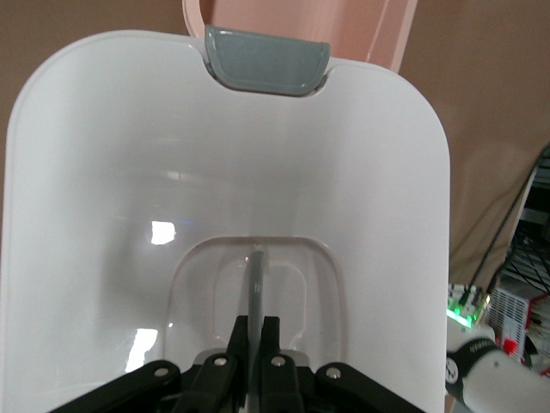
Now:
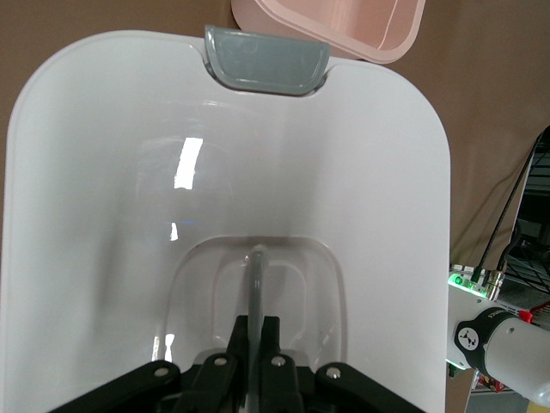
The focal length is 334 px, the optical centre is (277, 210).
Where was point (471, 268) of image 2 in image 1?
[461, 287]
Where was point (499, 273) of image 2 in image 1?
[488, 296]
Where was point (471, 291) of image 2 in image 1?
[456, 317]
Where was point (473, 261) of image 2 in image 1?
[464, 280]
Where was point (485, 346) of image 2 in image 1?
[464, 380]
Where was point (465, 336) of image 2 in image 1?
[446, 367]
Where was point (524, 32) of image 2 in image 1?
[535, 35]
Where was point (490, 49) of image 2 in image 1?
[493, 58]
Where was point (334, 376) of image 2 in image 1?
on the gripper
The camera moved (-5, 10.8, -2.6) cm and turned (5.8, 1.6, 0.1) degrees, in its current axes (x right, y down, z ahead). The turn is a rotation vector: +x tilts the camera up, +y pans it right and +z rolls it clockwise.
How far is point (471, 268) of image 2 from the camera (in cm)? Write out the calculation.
In image 1: (461, 287)
Lens distortion: small
Corrected for the turn = (461, 287) rotated by (-5.8, -1.6, -0.1) degrees = (454, 322)
Parallax in y = 322 - 268 = 54 px
Pixels from centre = 322 - 210 = 112 px
Depth = (focal length × move down - pixels from centre × move ahead) / parallax = (334 × 10.8 - 112 × (-2.6)) / 54 = (3607.2 - (-291.2)) / 54 = 3898.4 / 54 = 72.2 cm
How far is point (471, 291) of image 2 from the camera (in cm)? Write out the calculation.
In image 1: (456, 317)
Lens distortion: small
Corrected for the turn = (456, 317) rotated by (-5.8, -1.6, -0.1) degrees = (451, 353)
Parallax in y = 353 - 291 = 62 px
Pixels from centre = 353 - 210 = 143 px
Depth = (focal length × move down - pixels from centre × move ahead) / parallax = (334 × 10.8 - 143 × (-2.6)) / 62 = (3607.2 - (-371.8)) / 62 = 3979 / 62 = 64.2 cm
